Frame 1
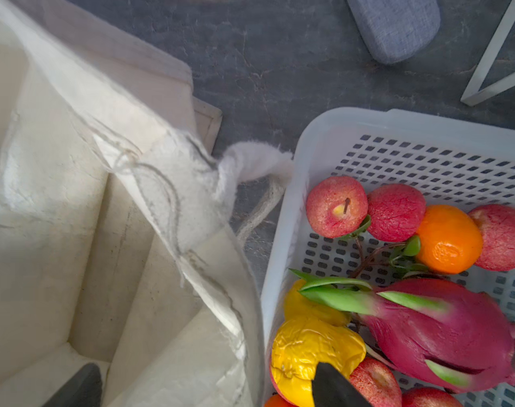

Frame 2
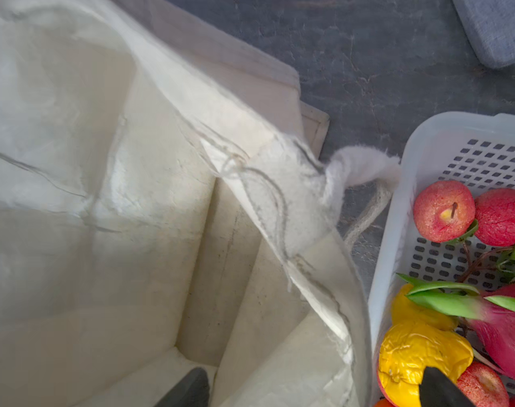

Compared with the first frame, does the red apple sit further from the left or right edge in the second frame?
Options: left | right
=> left
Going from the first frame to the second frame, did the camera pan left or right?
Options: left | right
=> left
